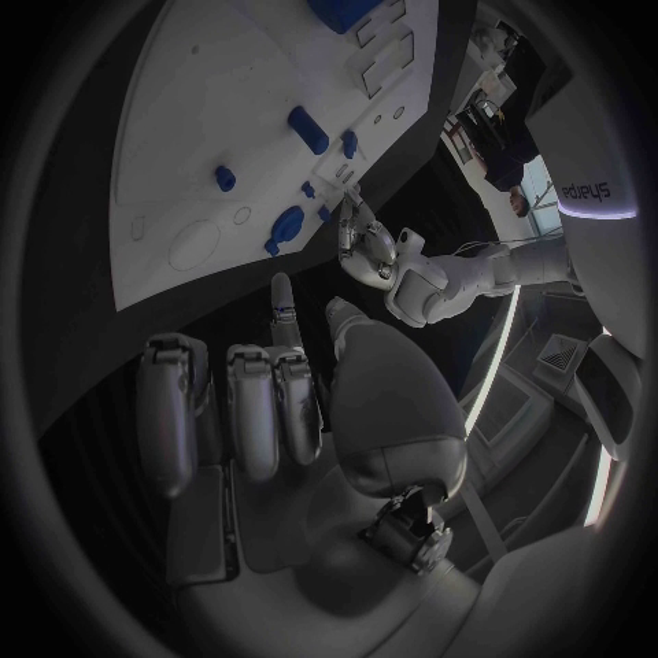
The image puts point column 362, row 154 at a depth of 249 mm.
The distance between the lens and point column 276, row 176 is 160 mm.
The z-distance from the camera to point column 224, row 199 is 132 mm.
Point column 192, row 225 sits 137 mm from the camera.
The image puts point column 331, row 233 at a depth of 523 mm.
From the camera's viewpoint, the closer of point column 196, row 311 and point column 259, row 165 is point column 259, row 165.
